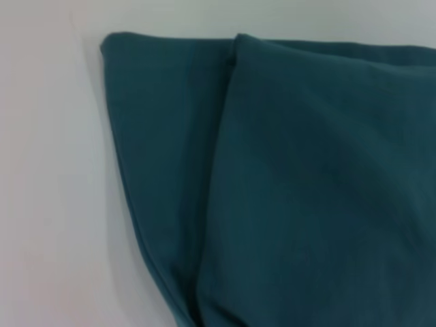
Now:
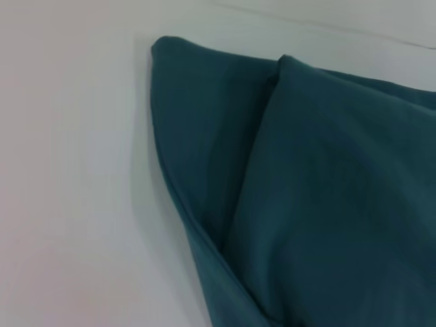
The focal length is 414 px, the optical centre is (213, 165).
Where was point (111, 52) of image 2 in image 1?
[65, 45]
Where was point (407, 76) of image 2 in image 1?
[374, 33]
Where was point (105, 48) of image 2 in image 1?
[58, 42]
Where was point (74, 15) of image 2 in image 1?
[23, 11]
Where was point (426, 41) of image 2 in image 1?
out of view
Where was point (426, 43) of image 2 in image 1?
out of view
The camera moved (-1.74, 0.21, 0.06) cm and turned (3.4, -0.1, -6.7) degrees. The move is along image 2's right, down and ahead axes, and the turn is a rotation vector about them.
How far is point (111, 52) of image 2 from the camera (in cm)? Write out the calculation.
Match in image 1: (65, 45)
Lens distortion: small
With the camera's turn undone = (65, 45) rotated by (-3.4, 0.1, 6.7) degrees = (82, 55)
Disparity in x = 82 - 111 = -29 px
Pixels from centre = 82 - 213 = -131 px
Depth = (focal length * move right - pixels from centre * move ahead) / disparity = (414 * (-1.74) - (-131) * 0.06) / (-29) = (-720.36 - (-7.86)) / (-29) = -712.5 / (-29) = 24.6 cm
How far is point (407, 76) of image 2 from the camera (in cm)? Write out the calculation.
Match in image 1: (374, 33)
Lens distortion: small
With the camera's turn undone = (374, 33) rotated by (-3.4, 0.1, 6.7) degrees = (385, 79)
Disparity in x = 385 - 407 = -22 px
Pixels from centre = 385 - 213 = 172 px
Depth = (focal length * move right - pixels from centre * move ahead) / disparity = (414 * (-1.74) - 172 * 0.06) / (-22) = (-720.36 - 10.32) / (-22) = -730.68 / (-22) = 33.2 cm
